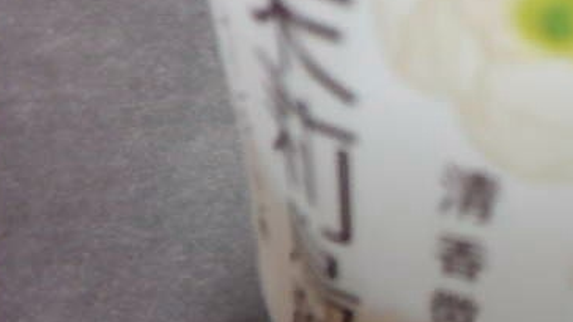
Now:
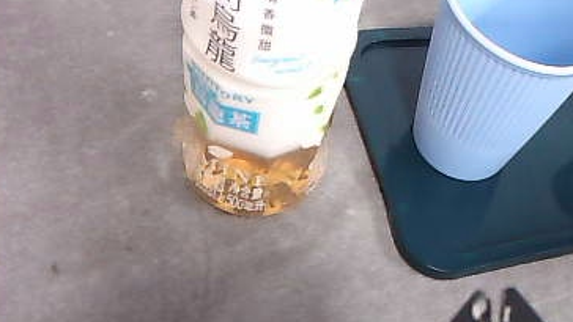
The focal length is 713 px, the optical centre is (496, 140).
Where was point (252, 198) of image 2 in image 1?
out of view
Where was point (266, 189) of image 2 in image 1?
out of view
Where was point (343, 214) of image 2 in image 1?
out of view
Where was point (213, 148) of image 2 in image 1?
out of view
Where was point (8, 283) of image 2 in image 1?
out of view
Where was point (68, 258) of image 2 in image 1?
out of view
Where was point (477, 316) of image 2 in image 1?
on the gripper
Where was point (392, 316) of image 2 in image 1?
out of view
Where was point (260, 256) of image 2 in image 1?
out of view
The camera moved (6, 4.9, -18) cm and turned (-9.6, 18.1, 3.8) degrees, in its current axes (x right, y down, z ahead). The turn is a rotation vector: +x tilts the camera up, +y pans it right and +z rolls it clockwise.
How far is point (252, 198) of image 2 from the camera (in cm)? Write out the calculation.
In image 1: out of view, so can't triangulate
Depth by eye: about 32.8 cm
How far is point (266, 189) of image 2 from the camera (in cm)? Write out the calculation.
In image 1: out of view, so can't triangulate
Depth by eye: about 32.6 cm
